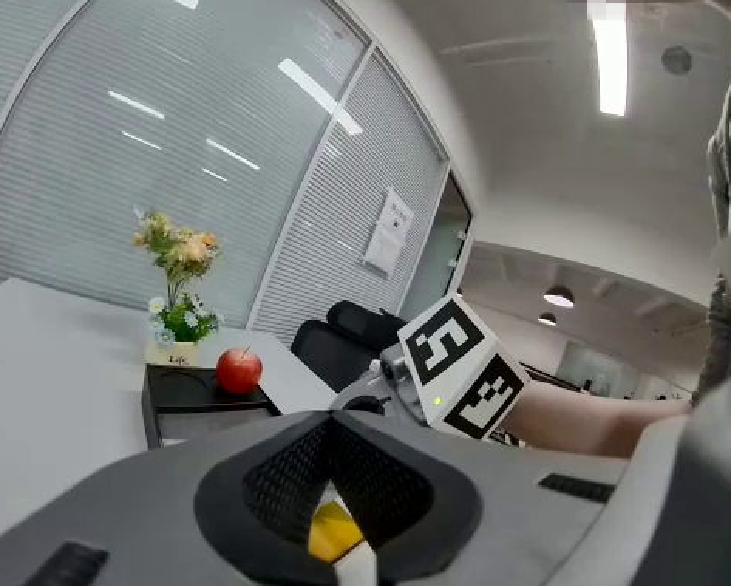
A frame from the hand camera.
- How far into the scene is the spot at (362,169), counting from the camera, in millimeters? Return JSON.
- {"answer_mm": 1166}
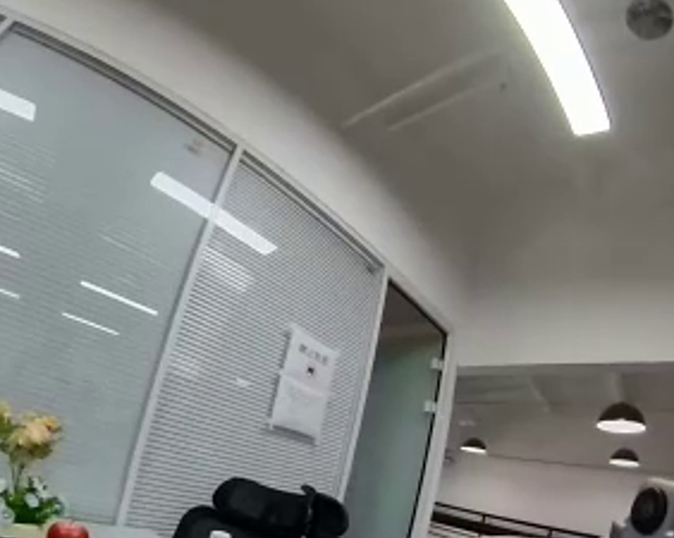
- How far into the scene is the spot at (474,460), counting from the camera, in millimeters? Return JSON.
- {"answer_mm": 4796}
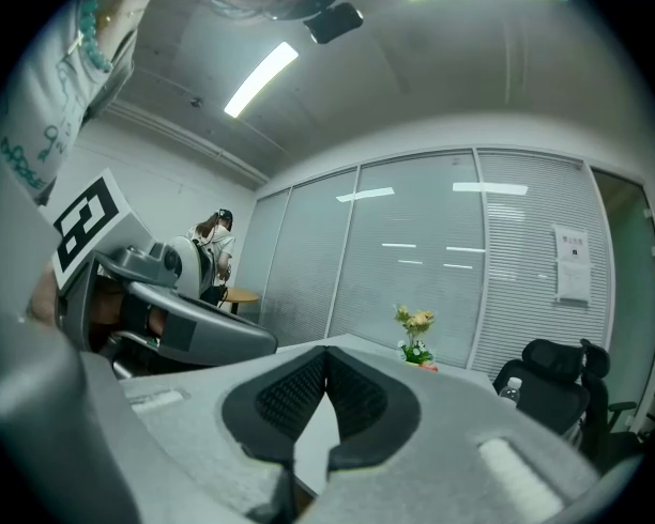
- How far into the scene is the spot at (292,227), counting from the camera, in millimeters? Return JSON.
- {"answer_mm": 2082}
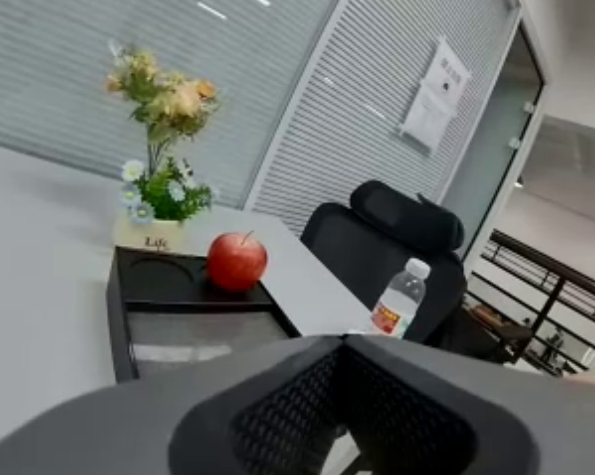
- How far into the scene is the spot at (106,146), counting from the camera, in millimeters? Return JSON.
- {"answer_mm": 735}
